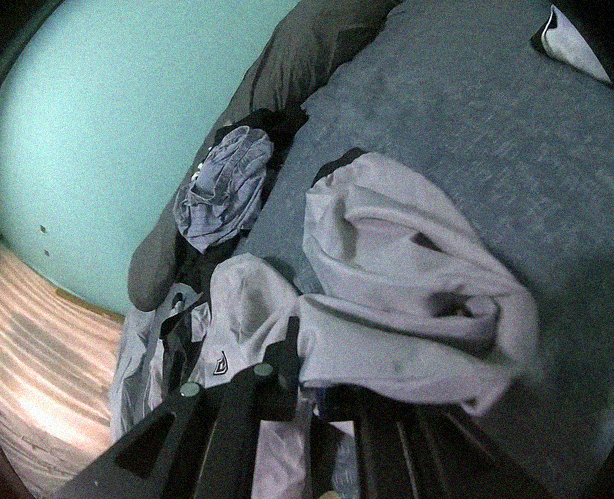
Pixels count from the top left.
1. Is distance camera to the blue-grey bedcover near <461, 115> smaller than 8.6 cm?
no
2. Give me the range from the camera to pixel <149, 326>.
117.4 cm
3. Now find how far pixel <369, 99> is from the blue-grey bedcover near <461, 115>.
21.3 cm
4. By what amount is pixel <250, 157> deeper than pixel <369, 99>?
18.3 cm
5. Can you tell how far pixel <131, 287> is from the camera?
108.2 cm
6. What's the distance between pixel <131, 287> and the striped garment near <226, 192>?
106.8 cm
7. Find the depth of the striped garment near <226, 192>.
48.4 cm
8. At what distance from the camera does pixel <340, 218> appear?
15.5 cm
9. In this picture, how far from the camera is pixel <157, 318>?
104.6 cm
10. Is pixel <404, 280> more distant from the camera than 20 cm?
no
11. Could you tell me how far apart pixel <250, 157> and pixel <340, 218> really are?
42.8 cm
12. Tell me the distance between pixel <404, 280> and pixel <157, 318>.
128.8 cm
